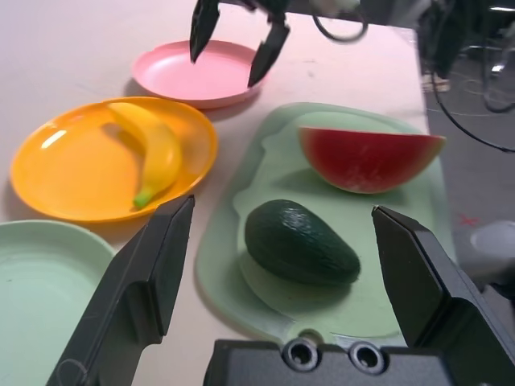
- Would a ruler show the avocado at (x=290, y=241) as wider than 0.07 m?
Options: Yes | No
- No
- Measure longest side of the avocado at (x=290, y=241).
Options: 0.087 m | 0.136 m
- 0.087 m
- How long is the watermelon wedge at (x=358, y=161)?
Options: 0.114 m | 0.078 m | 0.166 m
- 0.114 m
